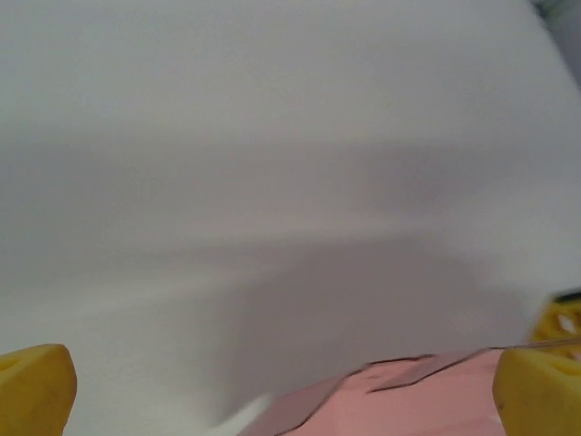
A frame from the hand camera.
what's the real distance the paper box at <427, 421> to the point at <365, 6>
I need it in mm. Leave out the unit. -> 440
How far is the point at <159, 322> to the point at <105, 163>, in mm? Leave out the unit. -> 114
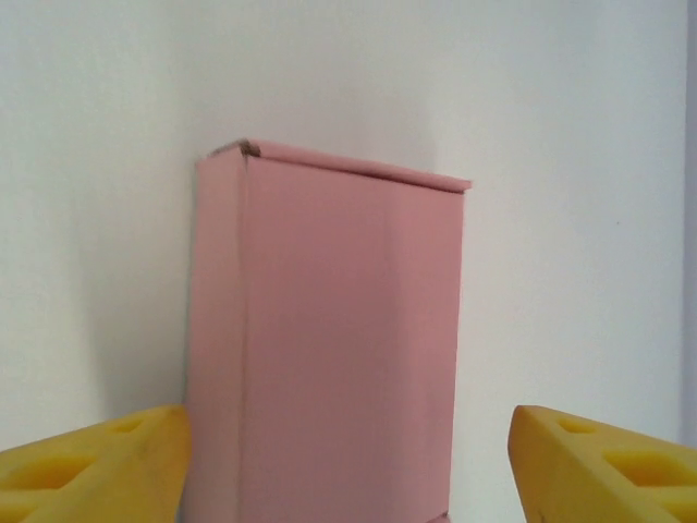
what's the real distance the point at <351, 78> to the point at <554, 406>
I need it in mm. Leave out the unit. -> 277
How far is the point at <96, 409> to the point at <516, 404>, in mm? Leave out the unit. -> 252
